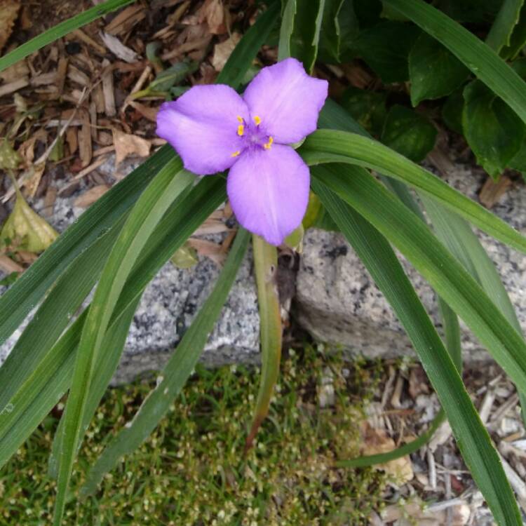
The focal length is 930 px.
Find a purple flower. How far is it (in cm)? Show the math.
Pixel: (251, 142)
Edge pixels: (223, 85), (290, 232)
Span in pixels = sqrt((290 - 223)^2 + (232 - 85)^2) = 162 px
Real span: about 4.6 cm
Depth = focal length * real span / span in pixels = 930 * 4.6 / 162 = 26.4 cm
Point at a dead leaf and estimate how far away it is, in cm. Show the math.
Pixel: (386, 446)
Edge pixels: (365, 424), (409, 480)
Span in pixels = sqrt((409 - 365)^2 + (480 - 424)^2) = 71 px
Real span: about 3.1 cm
Depth = focal length * real span / span in pixels = 930 * 3.1 / 71 = 40.6 cm
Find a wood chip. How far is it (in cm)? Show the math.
Pixel: (85, 138)
Edge pixels: (83, 109), (85, 165)
Span in pixels = sqrt((85 - 83)^2 + (165 - 109)^2) = 56 px
Real span: about 2.4 cm
Depth = focal length * real span / span in pixels = 930 * 2.4 / 56 = 39.9 cm
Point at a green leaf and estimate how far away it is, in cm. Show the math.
Pixel: (171, 372)
Edge pixels: (85, 496), (249, 235)
Span in pixels = sqrt((249 - 85)^2 + (496 - 235)^2) = 308 px
Real span: about 11.6 cm
Depth = focal length * real span / span in pixels = 930 * 11.6 / 308 = 35.0 cm
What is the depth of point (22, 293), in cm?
27.6
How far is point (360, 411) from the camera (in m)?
0.402
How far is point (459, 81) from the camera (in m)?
0.316
